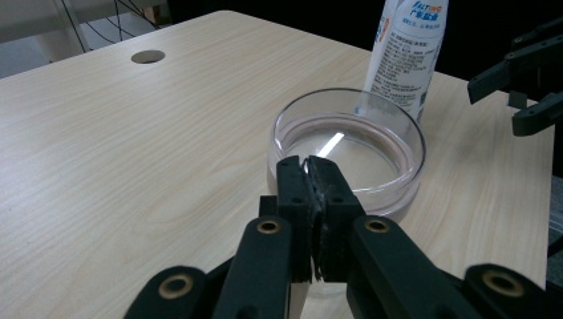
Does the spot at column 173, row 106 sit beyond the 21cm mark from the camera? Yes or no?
yes
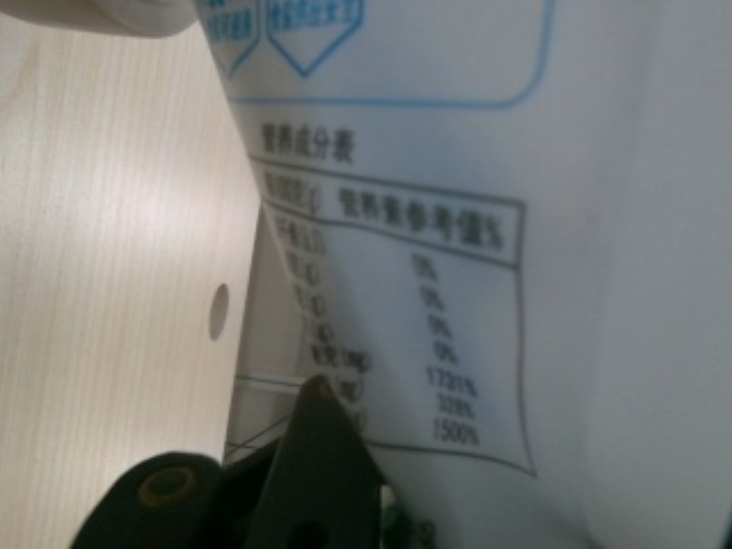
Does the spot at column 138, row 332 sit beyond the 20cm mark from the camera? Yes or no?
yes
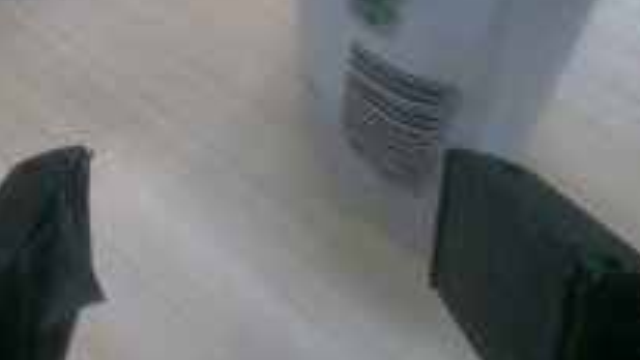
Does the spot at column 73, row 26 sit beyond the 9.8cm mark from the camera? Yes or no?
yes
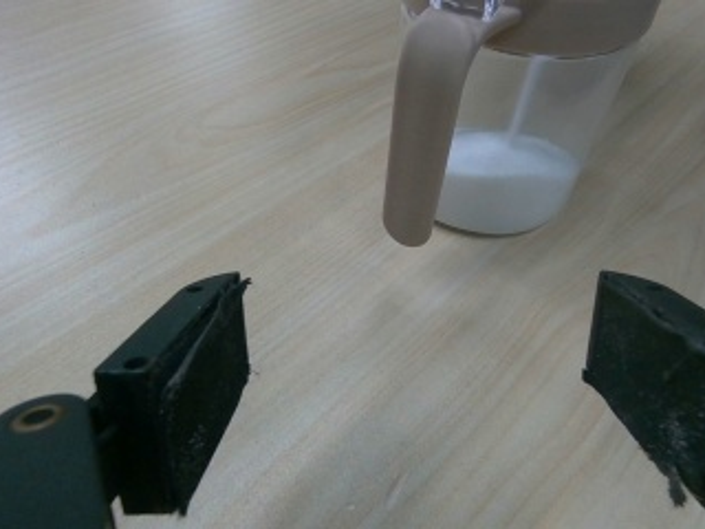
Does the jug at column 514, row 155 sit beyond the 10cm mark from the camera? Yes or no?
yes
